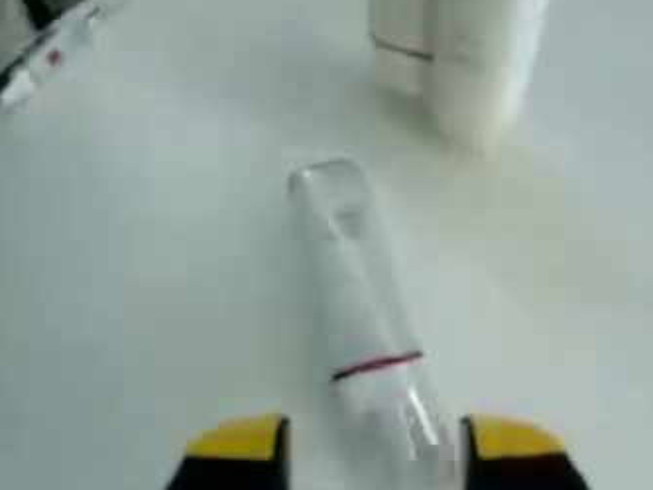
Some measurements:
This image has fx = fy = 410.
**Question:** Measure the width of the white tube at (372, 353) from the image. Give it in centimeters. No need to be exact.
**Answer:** 3 centimeters, roughly.

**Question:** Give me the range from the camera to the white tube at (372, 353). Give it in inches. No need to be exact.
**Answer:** Approximately 5 inches.

